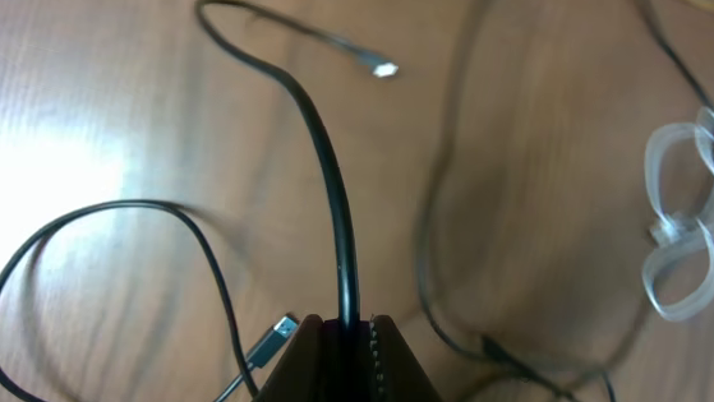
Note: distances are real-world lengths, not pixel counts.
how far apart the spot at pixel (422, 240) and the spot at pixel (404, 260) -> 2.1 cm
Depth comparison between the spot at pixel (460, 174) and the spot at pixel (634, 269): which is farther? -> the spot at pixel (634, 269)
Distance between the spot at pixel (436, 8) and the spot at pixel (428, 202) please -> 15.0 cm
